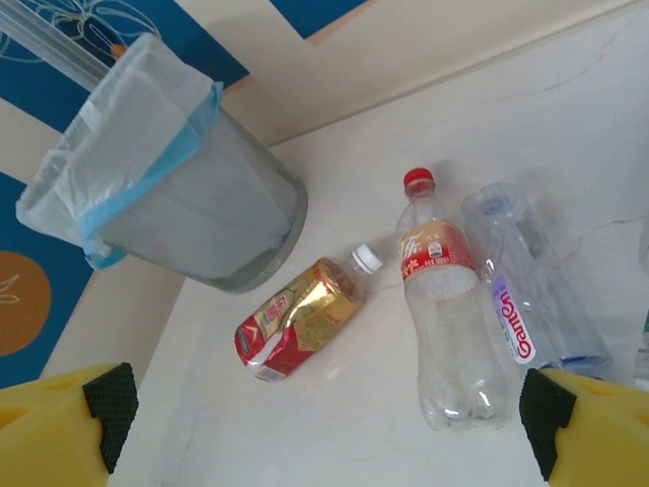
> Considering the location of the white label at pixel (514, 330), what displacement along the camera's left/right, up/down and forward/back would the bottle at pixel (460, 379) need to reach it? In cm, please. Use signs: + is right and up and forward.
3.3, 3.6, -0.9
> Is the bottle wider than 10 cm in width?
no
